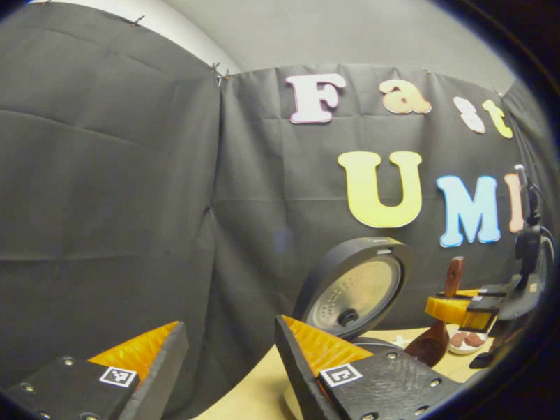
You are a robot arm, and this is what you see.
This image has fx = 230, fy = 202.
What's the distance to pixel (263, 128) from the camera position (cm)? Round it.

98 centimetres

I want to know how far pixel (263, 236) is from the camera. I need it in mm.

881 millimetres

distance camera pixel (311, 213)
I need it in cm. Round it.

86 centimetres

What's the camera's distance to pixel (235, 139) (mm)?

991 millimetres

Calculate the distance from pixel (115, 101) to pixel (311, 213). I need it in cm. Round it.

85 centimetres

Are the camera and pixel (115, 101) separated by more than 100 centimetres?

no

